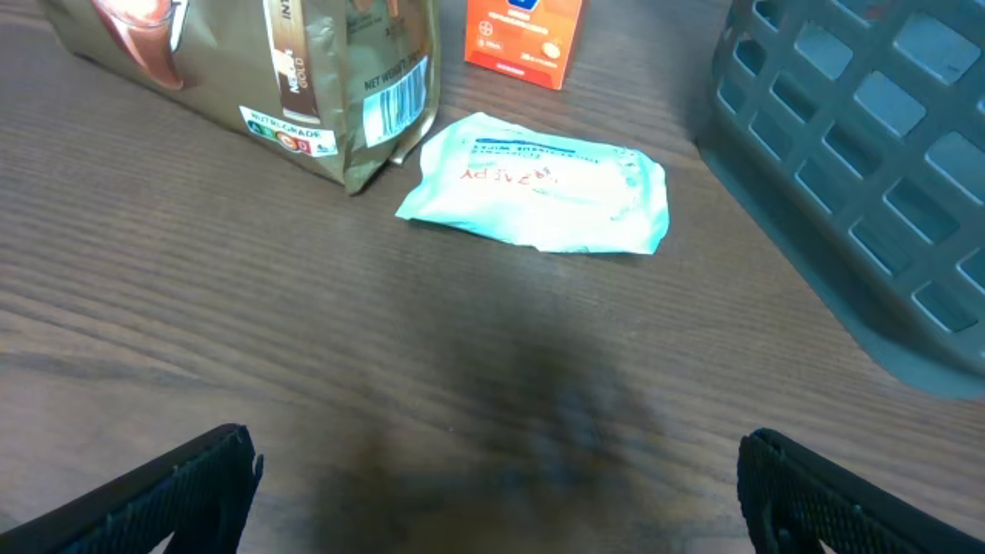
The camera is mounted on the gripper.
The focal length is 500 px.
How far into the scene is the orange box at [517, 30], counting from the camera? The estimated depth of the orange box at [517, 30] from the camera is 302 mm.
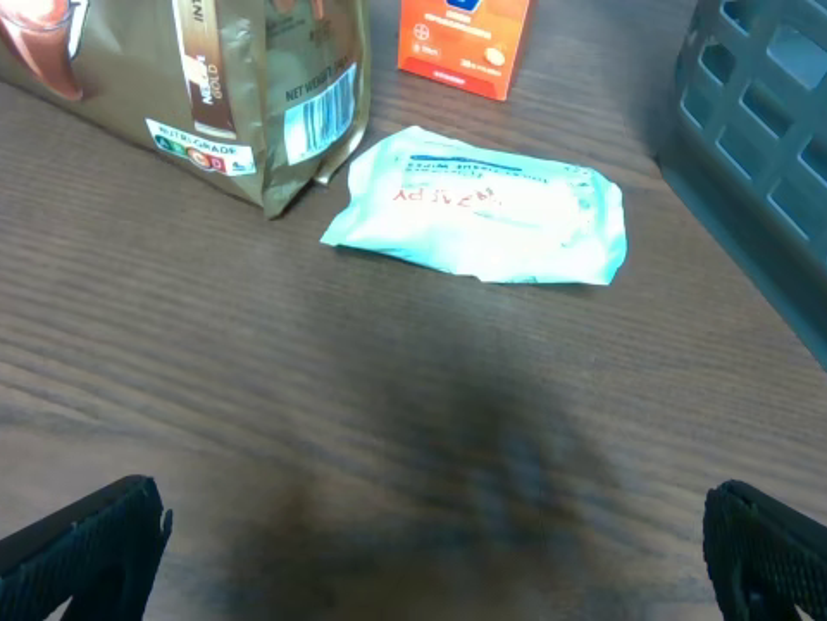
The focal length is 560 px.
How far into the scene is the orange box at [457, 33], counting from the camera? The estimated depth of the orange box at [457, 33] from the camera is 302 mm.
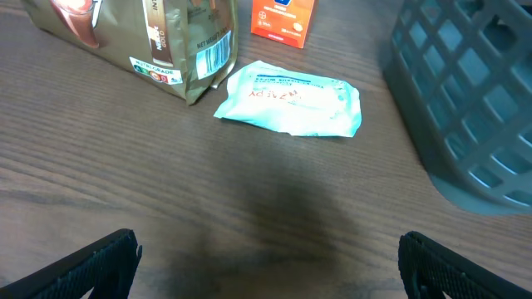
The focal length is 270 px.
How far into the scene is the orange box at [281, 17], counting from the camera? The estimated depth of the orange box at [281, 17] from the camera is 301 mm.
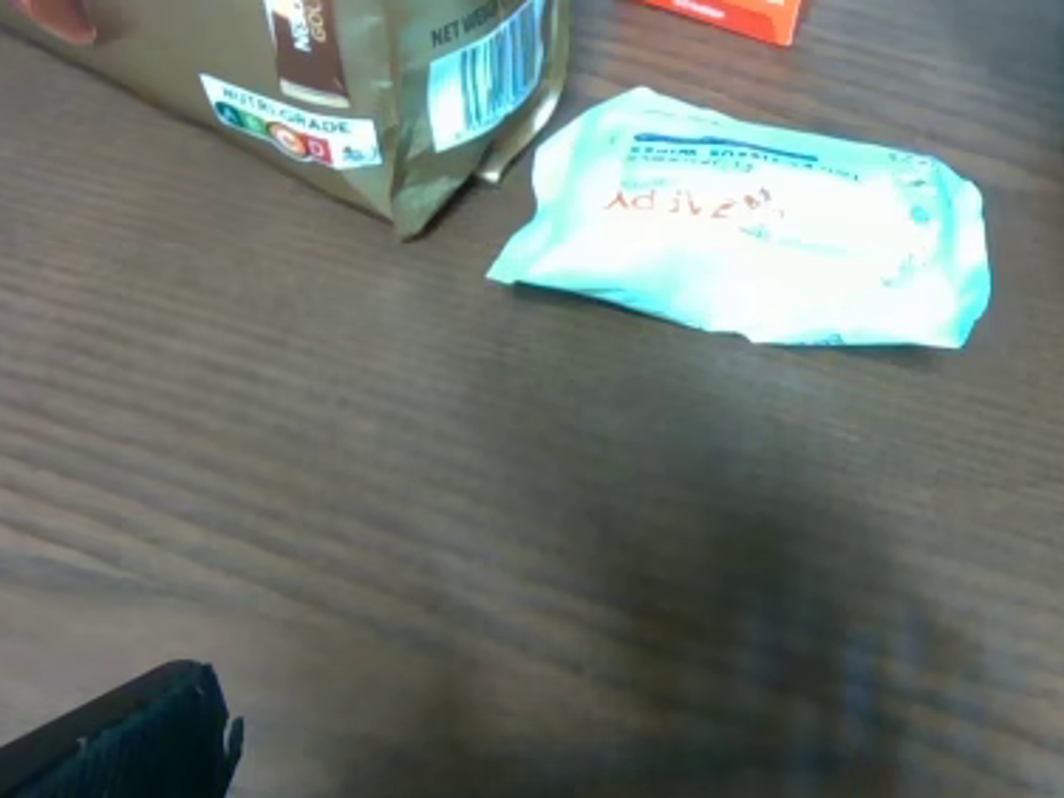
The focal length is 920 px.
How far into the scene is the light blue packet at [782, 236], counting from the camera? The estimated depth of the light blue packet at [782, 236] from the camera is 234 mm.
